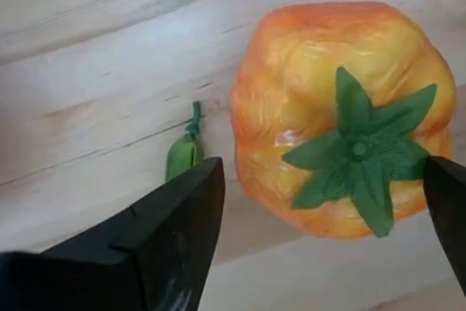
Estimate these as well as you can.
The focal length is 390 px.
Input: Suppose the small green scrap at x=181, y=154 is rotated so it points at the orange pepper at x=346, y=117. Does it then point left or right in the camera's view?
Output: right
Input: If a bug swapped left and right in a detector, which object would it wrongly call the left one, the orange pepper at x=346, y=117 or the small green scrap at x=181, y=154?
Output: the orange pepper
